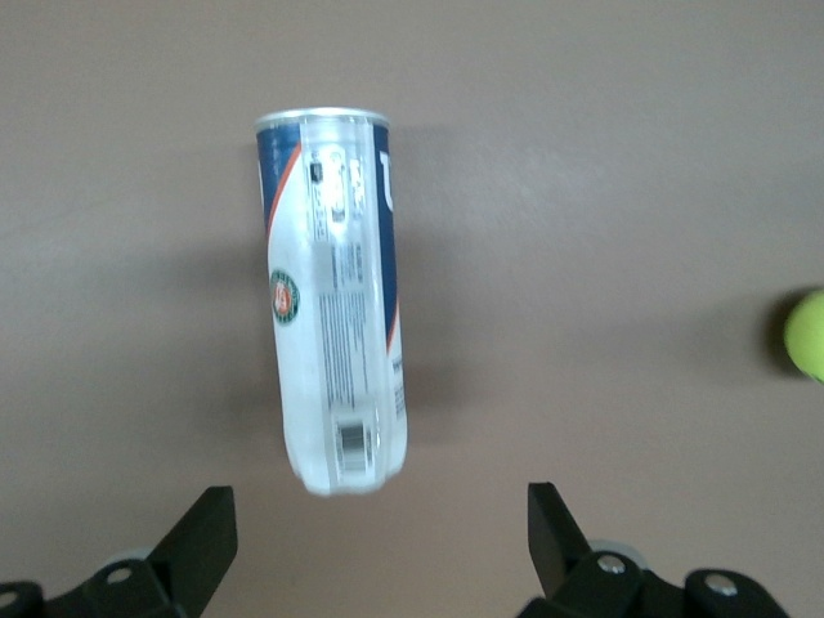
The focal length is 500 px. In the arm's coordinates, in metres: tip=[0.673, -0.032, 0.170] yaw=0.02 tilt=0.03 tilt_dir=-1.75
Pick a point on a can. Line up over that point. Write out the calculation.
Can: pixel (334, 296)
Where the gripper would land: (393, 401)
Offset right in the picture ≈ -0.027 m
Offset up in the picture ≈ 0.056 m
Picture right, in the arm's axes = (cos(yaw), sin(yaw)) = (cos(0.02), sin(0.02)) = (1.000, 0.020)
Picture up, in the arm's axes = (-sin(yaw), cos(yaw)) = (-0.020, 1.000)
Move = offset right × picture right + offset up × picture up = -0.027 × (1.000, 0.020) + 0.056 × (-0.020, 1.000) = (-0.028, 0.055) m
Target = tip + move = (0.673, -0.032) + (-0.028, 0.055) = (0.645, 0.023) m
Distance to move = √((-0.028)² + 0.055²) = 0.062 m
Lined up before the move (within 0.02 m)? 0.062 ≥ 0.02, so no
